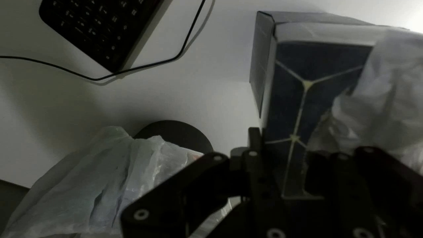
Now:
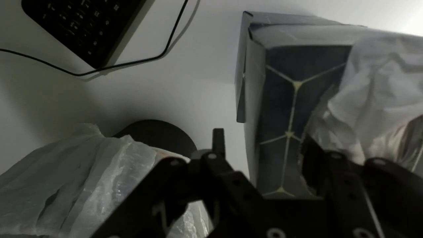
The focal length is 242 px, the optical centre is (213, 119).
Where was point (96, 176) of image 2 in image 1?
[137, 176]
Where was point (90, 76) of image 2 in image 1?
[107, 80]
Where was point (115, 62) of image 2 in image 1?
[131, 66]
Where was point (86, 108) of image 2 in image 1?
[103, 112]
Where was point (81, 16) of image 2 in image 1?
[99, 22]
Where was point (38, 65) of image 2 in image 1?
[55, 71]
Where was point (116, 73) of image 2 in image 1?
[132, 76]
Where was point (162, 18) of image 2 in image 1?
[177, 20]
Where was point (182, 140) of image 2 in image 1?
[201, 140]
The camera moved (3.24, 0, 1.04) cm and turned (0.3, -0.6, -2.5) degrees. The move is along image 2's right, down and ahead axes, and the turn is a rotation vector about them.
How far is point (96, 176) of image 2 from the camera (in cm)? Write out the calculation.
Same point in image 1: (137, 176)
Lens distortion: small
With the camera's turn undone = (137, 176) rotated by (-0.3, 0.6, 2.5) degrees = (137, 174)
Parallax in x = 137 - 96 = 41 px
Pixels from centre = 137 - 213 = -76 px
Depth = (focal length * move right - pixels from centre * move ahead) / parallax = (242 * 3.24 - (-76) * 1.04) / 41 = (784.08 - (-79.04)) / 41 = 863.12 / 41 = 21.1 cm
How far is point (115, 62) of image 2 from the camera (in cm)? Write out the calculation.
Same point in image 1: (131, 66)
Lens distortion: small
With the camera's turn undone = (131, 66) rotated by (-0.3, 0.6, 2.5) degrees = (136, 64)
Parallax in x = 136 - 115 = 21 px
Pixels from centre = 136 - 213 = -77 px
Depth = (focal length * move right - pixels from centre * move ahead) / parallax = (242 * 3.24 - (-77) * 1.04) / 21 = (784.08 - (-80.08)) / 21 = 864.16 / 21 = 41.2 cm
